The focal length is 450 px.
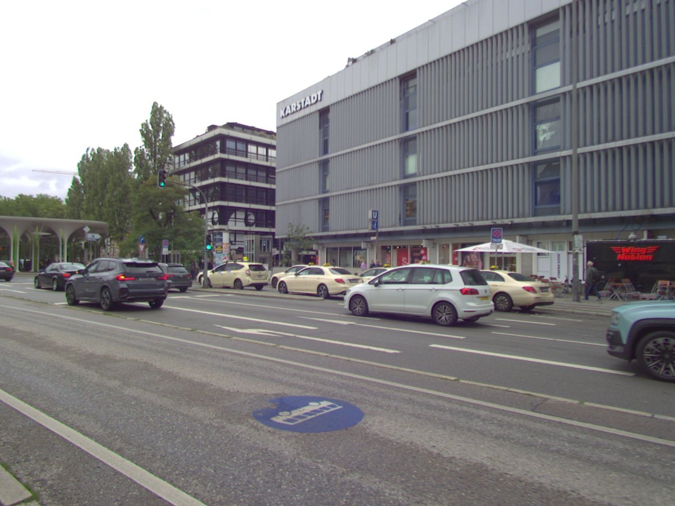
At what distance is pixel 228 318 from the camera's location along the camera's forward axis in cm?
1243

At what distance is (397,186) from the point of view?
130 feet

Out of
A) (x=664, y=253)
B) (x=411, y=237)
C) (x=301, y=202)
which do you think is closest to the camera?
(x=664, y=253)

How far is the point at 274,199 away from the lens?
2113 inches

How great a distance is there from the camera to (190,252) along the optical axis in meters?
43.0

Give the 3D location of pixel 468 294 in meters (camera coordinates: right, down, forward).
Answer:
(3.18, 0.98, 11.27)

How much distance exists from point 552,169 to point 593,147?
2.94m

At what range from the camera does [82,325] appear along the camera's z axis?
9403 millimetres

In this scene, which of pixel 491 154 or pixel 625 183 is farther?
pixel 491 154

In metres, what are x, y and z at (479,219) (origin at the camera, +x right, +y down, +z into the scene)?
(10.44, -2.38, 34.13)

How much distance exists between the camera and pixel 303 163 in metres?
49.7

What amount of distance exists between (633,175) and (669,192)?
1930 millimetres

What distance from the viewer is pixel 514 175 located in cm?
3175

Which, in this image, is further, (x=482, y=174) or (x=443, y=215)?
(x=443, y=215)

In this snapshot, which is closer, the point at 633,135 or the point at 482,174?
the point at 633,135

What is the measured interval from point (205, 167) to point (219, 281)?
5016 cm

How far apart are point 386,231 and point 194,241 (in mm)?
16988

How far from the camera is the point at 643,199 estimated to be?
86.5 ft

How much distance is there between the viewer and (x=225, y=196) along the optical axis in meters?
68.0

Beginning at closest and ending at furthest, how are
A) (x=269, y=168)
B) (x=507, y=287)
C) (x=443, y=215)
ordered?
(x=507, y=287)
(x=443, y=215)
(x=269, y=168)

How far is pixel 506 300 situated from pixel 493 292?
607 mm

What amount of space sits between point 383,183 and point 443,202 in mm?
6358

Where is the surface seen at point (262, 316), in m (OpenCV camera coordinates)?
(-2.29, 1.84, 13.22)
